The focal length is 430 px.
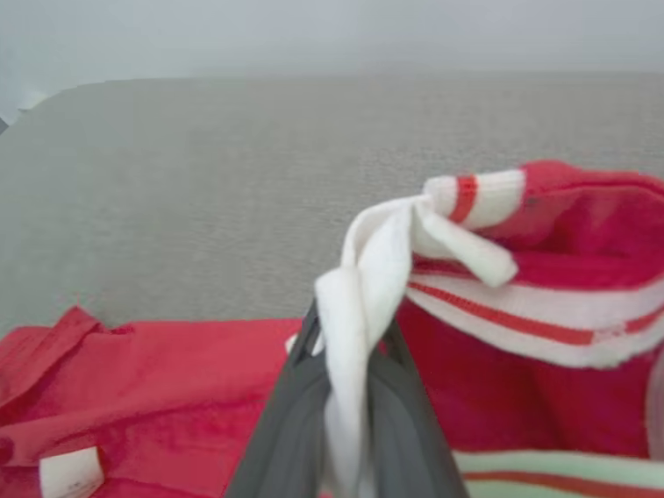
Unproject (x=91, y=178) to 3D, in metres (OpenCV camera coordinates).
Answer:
(-0.237, -0.069, 0.440)

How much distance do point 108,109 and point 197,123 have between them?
0.179m

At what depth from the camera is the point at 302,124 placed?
38.5cm

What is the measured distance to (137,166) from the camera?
0.426m

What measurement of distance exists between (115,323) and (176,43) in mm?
656

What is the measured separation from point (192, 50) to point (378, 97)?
21.63 inches

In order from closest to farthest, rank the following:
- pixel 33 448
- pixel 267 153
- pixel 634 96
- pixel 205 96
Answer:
pixel 33 448 → pixel 634 96 → pixel 267 153 → pixel 205 96

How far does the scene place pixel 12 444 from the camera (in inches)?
8.46

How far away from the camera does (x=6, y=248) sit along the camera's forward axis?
0.414 metres

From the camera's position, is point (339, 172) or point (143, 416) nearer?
point (143, 416)

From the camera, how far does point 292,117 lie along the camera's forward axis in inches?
15.64

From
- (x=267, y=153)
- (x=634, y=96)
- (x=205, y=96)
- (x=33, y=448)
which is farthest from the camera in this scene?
(x=205, y=96)

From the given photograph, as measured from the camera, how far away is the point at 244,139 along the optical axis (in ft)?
1.296

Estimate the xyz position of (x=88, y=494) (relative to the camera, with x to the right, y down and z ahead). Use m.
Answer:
(-0.118, 0.118, 0.205)

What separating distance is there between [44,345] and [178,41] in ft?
2.248

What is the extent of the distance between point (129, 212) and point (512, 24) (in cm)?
49.5

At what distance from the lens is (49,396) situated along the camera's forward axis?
238 millimetres

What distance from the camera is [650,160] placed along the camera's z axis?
0.244 metres

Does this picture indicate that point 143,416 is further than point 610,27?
No

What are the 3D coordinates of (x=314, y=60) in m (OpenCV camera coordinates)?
(-0.028, -0.297, 0.698)

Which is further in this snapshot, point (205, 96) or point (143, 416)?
point (205, 96)

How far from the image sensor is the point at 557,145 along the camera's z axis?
0.274 meters

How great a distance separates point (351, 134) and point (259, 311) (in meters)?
0.167
